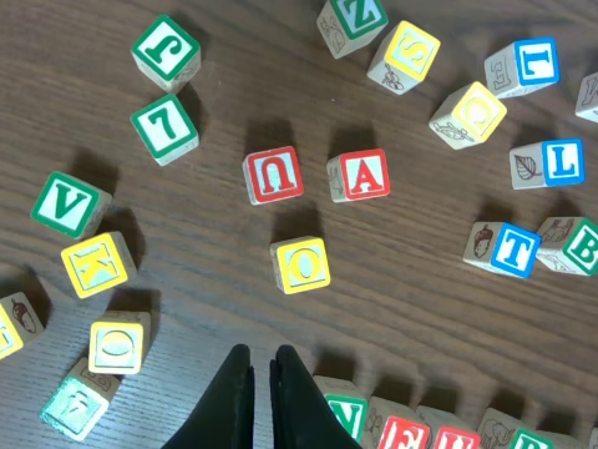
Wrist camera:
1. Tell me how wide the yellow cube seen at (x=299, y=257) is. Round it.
About 3 centimetres.
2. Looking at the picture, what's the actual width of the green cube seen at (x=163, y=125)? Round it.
Approximately 3 centimetres.
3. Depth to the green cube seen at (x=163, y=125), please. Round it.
24 centimetres.
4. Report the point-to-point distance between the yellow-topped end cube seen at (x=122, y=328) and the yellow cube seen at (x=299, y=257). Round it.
Roughly 11 centimetres in a straight line.
